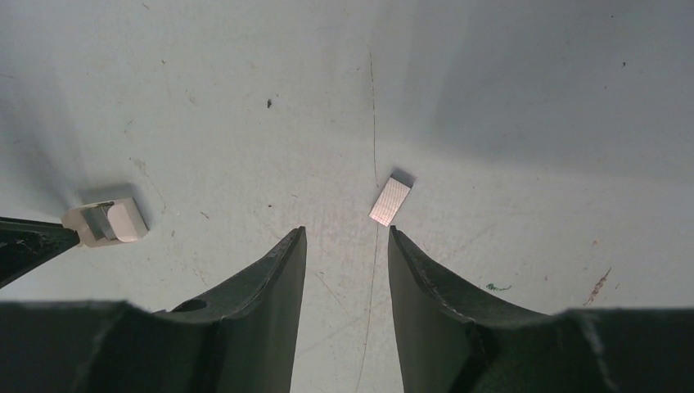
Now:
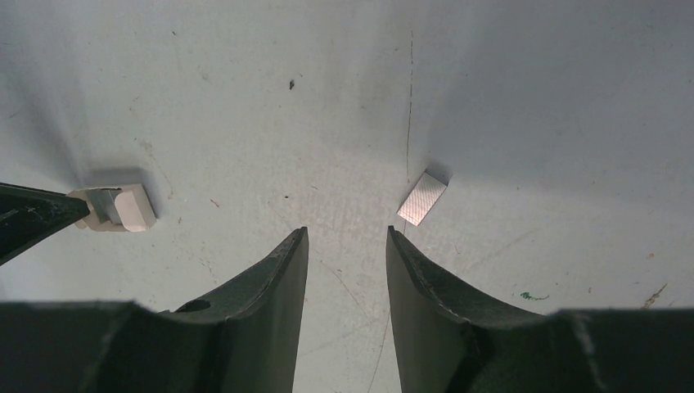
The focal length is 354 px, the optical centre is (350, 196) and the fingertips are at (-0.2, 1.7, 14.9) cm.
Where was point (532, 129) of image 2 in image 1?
[480, 134]
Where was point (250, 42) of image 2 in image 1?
[231, 67]
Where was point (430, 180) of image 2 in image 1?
[396, 184]
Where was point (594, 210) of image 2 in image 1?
[541, 203]
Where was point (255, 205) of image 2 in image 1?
[242, 215]
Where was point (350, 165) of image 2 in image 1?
[325, 174]
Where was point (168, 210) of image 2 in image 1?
[162, 224]
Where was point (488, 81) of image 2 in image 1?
[439, 93]
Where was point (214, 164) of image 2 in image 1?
[202, 179]
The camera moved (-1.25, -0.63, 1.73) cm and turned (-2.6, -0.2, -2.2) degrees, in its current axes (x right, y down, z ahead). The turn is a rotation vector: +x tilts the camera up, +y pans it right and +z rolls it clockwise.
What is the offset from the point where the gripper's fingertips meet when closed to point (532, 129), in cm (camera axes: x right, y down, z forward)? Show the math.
Match in image 1: (480, 134)
Lens distortion: small
Corrected for the turn = (480, 134) rotated by (2.6, 0.2, 2.2) degrees = (485, 122)
Parallax in x = 485 - 532 = -47 px
Pixels from centre = 485 - 350 = 135 px
Depth = (focal length * move right - pixels from centre * move ahead) / parallax = (354 * (-1.25) - 135 * 1.73) / (-47) = (-442.5 - 233.55) / (-47) = -676.05 / (-47) = 14.4 cm
Right of the camera = (x - centre x) * depth / focal length = (532 - 350) * 14.4 / 354 = 7.4 cm
Down from the camera = (y - centre y) * depth / focal length = (129 - 196) * 14.4 / 354 = -2.7 cm
Offset = (right, down, depth) - fingertips = (7.4, -2.7, 14.4) - (-0.2, 1.7, 14.9) = (7.6, -4.4, -0.5) cm
Is that point where the fingertips would close? no
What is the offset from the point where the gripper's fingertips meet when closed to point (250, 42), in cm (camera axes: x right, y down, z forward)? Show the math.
Match in image 1: (231, 67)
Lens distortion: small
Corrected for the turn = (231, 67) rotated by (2.6, 0.2, 2.2) degrees = (236, 44)
Parallax in x = 236 - 250 = -14 px
Pixels from centre = 236 - 350 = -114 px
Depth = (focal length * move right - pixels from centre * move ahead) / parallax = (354 * (-1.25) - (-114) * 1.73) / (-14) = (-442.5 - (-197.22)) / (-14) = -245.28 / (-14) = 17.5 cm
Right of the camera = (x - centre x) * depth / focal length = (250 - 350) * 17.5 / 354 = -4.9 cm
Down from the camera = (y - centre y) * depth / focal length = (42 - 196) * 17.5 / 354 = -7.6 cm
Offset = (right, down, depth) - fingertips = (-4.9, -7.6, 17.5) - (-0.2, 1.7, 14.9) = (-4.7, -9.3, 2.6) cm
Is that point where the fingertips would close? no
